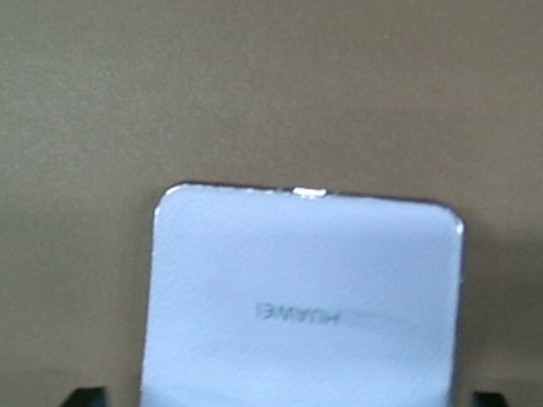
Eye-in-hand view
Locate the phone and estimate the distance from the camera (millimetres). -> [296, 374], 154 mm
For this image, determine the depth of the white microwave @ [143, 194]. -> no white microwave in view
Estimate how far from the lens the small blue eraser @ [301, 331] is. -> no small blue eraser visible
